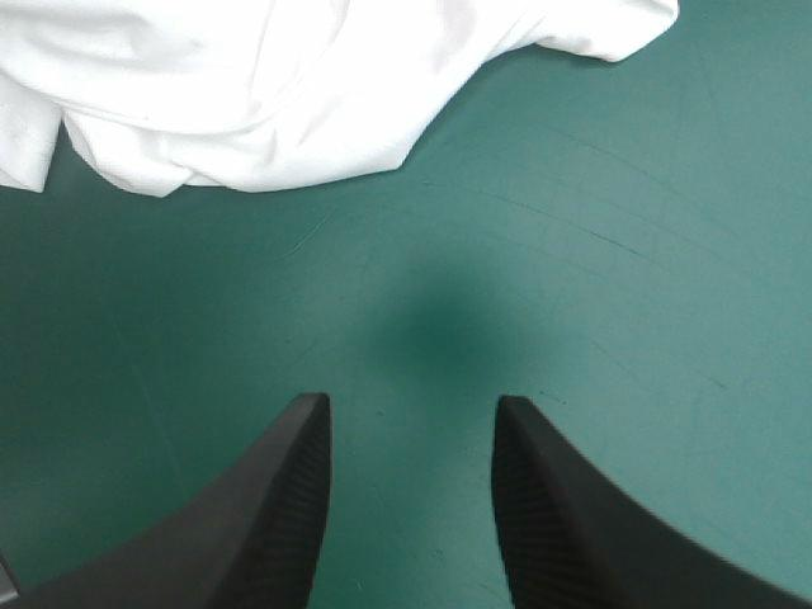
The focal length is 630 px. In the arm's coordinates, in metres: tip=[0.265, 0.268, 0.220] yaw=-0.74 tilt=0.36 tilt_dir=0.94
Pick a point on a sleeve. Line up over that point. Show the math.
Sleeve: at (607, 31)
Spot straight below the gripper: (419, 354)
Error right in the picture ≈ 0.069 m
Error up in the picture ≈ 0.129 m
Picture right, in the arm's axes = (cos(yaw), sin(yaw)) = (cos(-0.74), sin(-0.74)) = (0.738, -0.674)
Picture up, in the arm's axes = (-sin(yaw), cos(yaw)) = (0.674, 0.738)
Move = error right × picture right + error up × picture up = 0.069 × (0.738, -0.674) + 0.129 × (0.674, 0.738) = (0.138, 0.049) m
New position = tip + move = (0.265, 0.268) + (0.138, 0.049) = (0.403, 0.317) m
Length of the move = √(0.138² + 0.049²) = 0.146 m
Lined up already (within 0.02 m)? 0.146 ≥ 0.02, so no
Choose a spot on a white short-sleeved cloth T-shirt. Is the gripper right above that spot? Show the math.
White short-sleeved cloth T-shirt: at (246, 94)
Spot straight below the gripper: (419, 354)
Error right in the picture ≈ -0.071 m
Error up in the picture ≈ 0.102 m
Picture right, in the arm's axes = (cos(yaw), sin(yaw)) = (cos(-0.74), sin(-0.74)) = (0.738, -0.674)
Picture up, in the arm's axes = (-sin(yaw), cos(yaw)) = (0.674, 0.738)
Move = error right × picture right + error up × picture up = -0.071 × (0.738, -0.674) + 0.102 × (0.674, 0.738) = (0.016, 0.123) m
New position = tip + move = (0.265, 0.268) + (0.016, 0.123) = (0.281, 0.391) m
Length of the move = √(0.016² + 0.123²) = 0.124 m
Lined up (within 0.02 m)? 0.124 ≥ 0.02, so no
